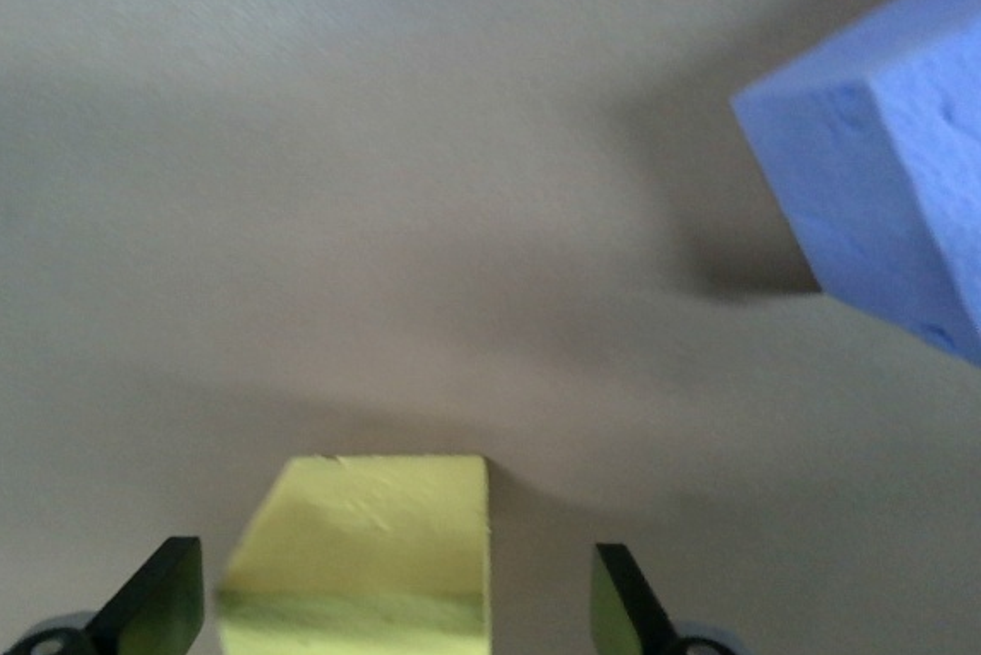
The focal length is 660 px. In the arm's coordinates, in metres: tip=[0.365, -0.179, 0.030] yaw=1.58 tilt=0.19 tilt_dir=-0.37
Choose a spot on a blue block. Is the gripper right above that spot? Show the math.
Blue block: at (865, 127)
Going straight down, the gripper lands at: (397, 578)
Offset right in the image ≈ 0.087 m
Offset up in the image ≈ 0.105 m
Image right, in the arm's axes = (cos(yaw), sin(yaw)) = (cos(1.58), sin(1.58)) = (-0.009, 1.000)
Image up, in the arm's axes = (-sin(yaw), cos(yaw)) = (-1.000, -0.009)
Move = offset right * image right + offset up * image up = 0.087 * (-0.009, 1.000) + 0.105 * (-1.000, -0.009) = (-0.106, 0.086) m
Goal = tip + move = (0.365, -0.179) + (-0.106, 0.086) = (0.259, -0.093) m
Length of the move = sqrt((-0.106)^2 + 0.086^2) = 0.136 m
Lined up (within 0.02 m)? 0.136 >= 0.02, so no
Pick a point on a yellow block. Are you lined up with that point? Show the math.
Yellow block: at (352, 594)
Going straight down, the gripper lands at: (397, 578)
Offset right in the image ≈ -0.006 m
Offset up in the image ≈ 0.013 m, ignoring height (the point only appears below the landing spot because of the viewpoint)
Image right, in the arm's axes = (cos(yaw), sin(yaw)) = (cos(1.58), sin(1.58)) = (-0.009, 1.000)
Image up, in the arm's axes = (-sin(yaw), cos(yaw)) = (-1.000, -0.009)
Move = offset right * image right + offset up * image up = -0.006 * (-0.009, 1.000) + 0.013 * (-1.000, -0.009) = (-0.013, -0.006) m
Goal = tip + move = (0.365, -0.179) + (-0.013, -0.006) = (0.352, -0.185) m
Length of the move = sqrt((-0.013)^2 + (-0.006)^2) = 0.014 m
Lined up (within 0.02 m)? 0.014 < 0.02, so yes
